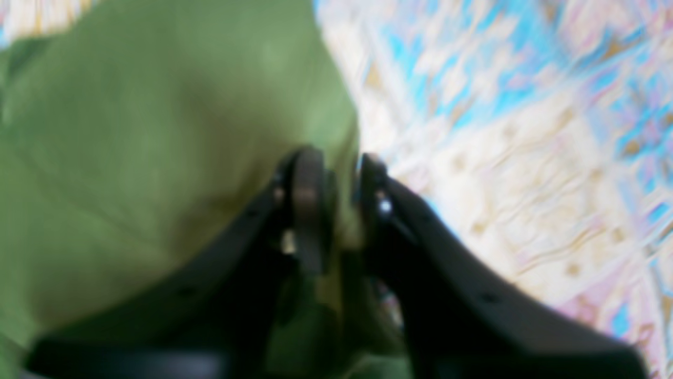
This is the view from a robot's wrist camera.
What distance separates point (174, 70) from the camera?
4.9 inches
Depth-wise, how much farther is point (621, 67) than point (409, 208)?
3.1 inches
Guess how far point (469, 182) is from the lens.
5.7 inches
